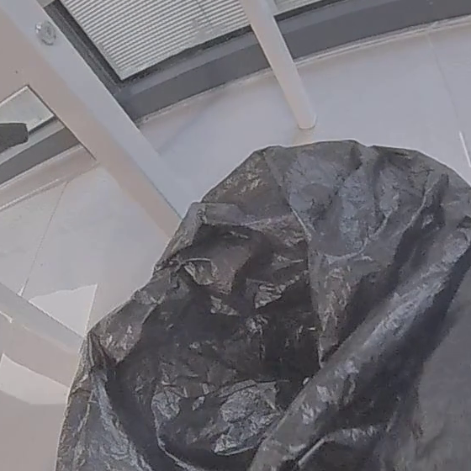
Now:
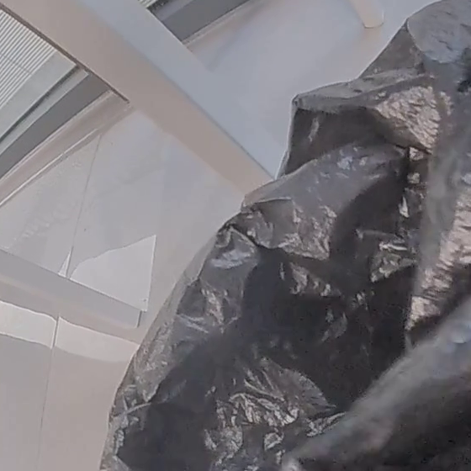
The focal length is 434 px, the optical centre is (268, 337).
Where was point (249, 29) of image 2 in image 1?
[207, 114]
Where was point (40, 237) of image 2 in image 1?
out of view
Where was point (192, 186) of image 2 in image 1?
[140, 240]
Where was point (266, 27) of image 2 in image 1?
[221, 114]
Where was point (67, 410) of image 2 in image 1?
[3, 422]
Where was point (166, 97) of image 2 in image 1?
[137, 179]
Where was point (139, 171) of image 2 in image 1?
[95, 221]
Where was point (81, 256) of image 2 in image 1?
[33, 288]
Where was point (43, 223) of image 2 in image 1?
[0, 253]
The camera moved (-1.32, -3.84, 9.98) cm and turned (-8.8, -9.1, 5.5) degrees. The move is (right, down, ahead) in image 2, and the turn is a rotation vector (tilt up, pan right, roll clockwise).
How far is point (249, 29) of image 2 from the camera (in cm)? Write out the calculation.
In image 1: (207, 114)
Lens distortion: too large to triangulate
Depth: about 59.8 cm
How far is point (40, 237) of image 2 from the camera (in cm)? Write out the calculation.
In image 1: out of view, so can't triangulate
Depth: about 83.2 cm
